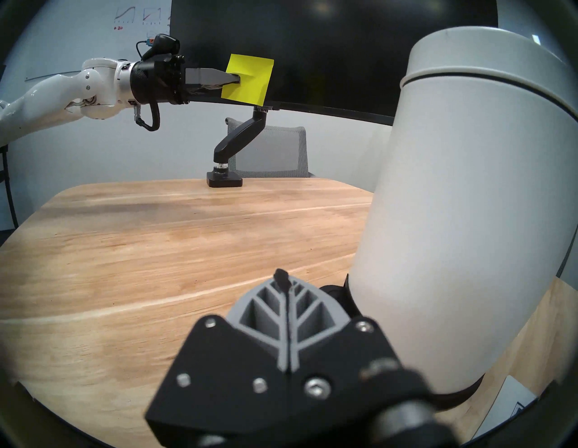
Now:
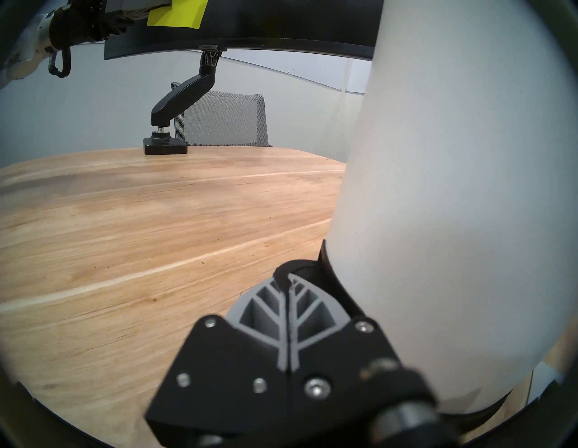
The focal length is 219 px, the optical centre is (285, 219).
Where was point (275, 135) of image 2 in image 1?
[314, 159]
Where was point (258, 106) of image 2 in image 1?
[300, 137]
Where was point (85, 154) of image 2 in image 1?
[158, 183]
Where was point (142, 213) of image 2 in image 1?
[218, 242]
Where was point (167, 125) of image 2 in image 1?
[226, 162]
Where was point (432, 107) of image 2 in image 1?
[395, 223]
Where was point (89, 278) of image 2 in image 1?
[192, 288]
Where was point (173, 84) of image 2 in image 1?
[228, 120]
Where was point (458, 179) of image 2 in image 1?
[402, 259]
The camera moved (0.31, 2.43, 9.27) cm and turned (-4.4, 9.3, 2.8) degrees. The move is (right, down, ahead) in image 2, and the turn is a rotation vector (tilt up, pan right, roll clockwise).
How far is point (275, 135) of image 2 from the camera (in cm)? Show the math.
Match in image 1: (314, 159)
Lens distortion: small
With the camera's turn undone = (314, 159) rotated by (4.4, -9.3, -2.8) degrees = (275, 140)
Parallax in y = 140 − 135 = 5 px, too small to triangulate
Estimated depth ≈ 209.0 cm
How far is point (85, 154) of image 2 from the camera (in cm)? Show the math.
Match in image 1: (158, 183)
Lens distortion: too large to triangulate
Estimated depth ≈ 42.3 cm
